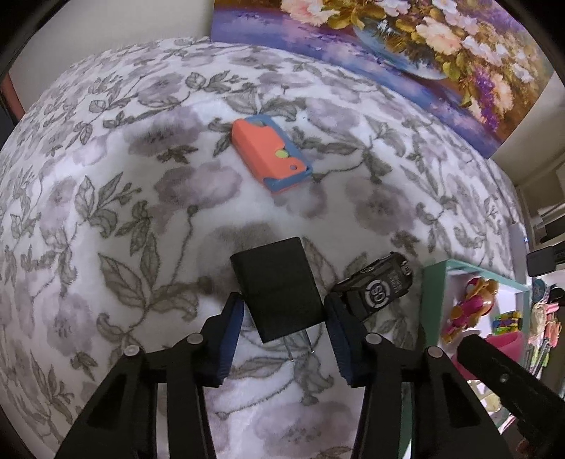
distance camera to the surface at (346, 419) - 0.120 m
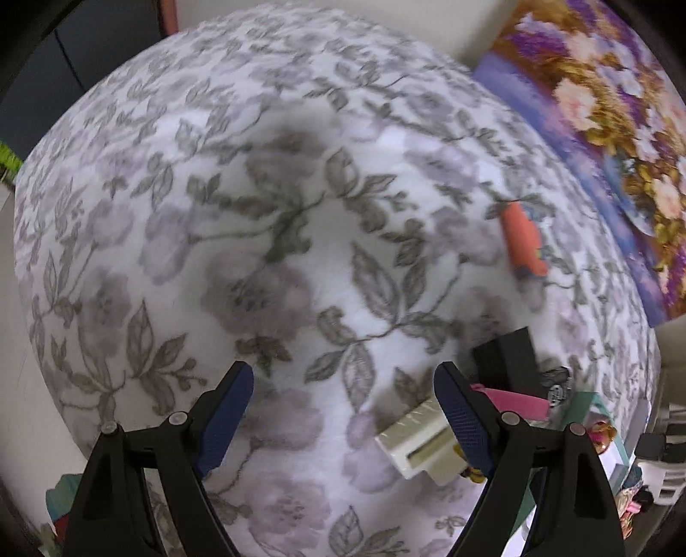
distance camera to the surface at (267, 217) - 0.174 m
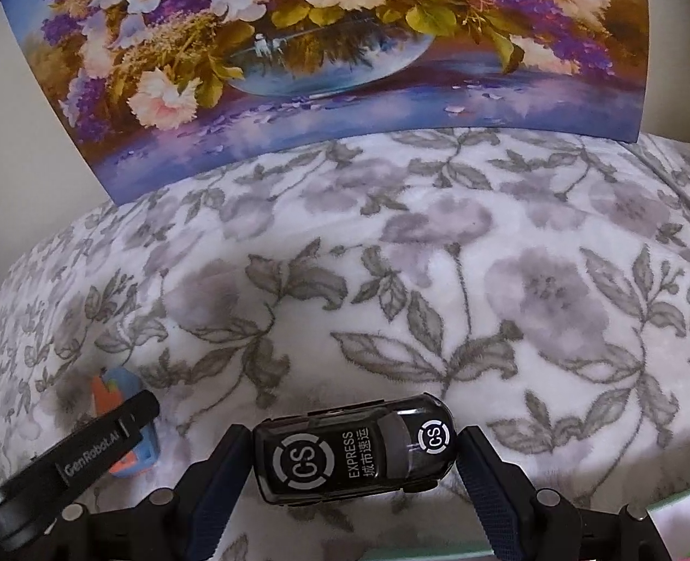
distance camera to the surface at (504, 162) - 0.224 m
